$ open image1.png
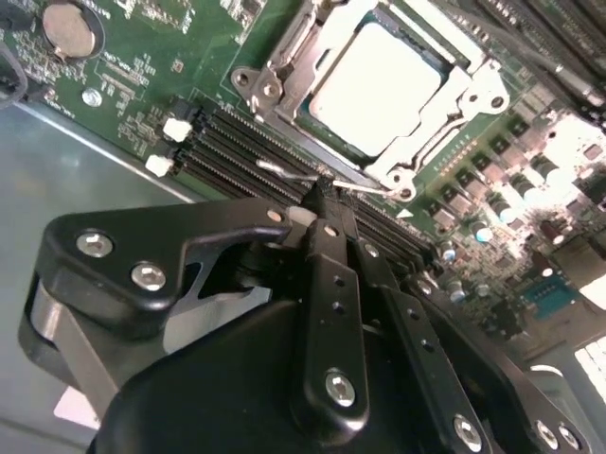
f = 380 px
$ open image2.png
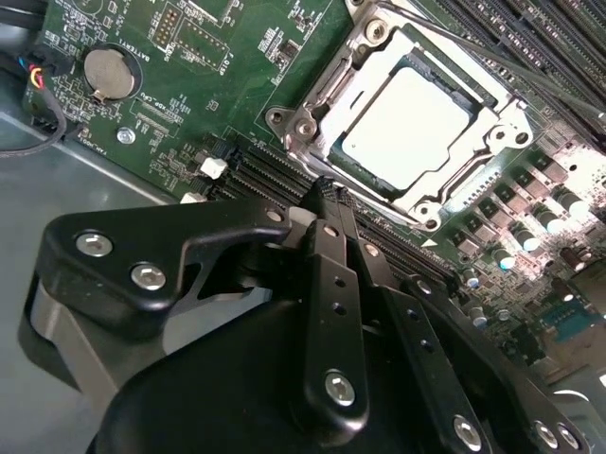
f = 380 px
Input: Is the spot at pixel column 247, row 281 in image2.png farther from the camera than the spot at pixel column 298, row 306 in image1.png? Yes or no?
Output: yes
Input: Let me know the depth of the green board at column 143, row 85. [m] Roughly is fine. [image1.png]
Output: 0.16 m
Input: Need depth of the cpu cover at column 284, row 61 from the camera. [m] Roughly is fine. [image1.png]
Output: 0.15 m
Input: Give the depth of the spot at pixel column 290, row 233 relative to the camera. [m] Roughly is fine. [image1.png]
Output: 0.12 m
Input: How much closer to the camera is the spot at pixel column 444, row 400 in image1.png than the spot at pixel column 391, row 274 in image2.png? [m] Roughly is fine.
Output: 0.05 m
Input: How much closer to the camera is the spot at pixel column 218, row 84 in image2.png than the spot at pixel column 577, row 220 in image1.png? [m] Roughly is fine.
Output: 0.03 m
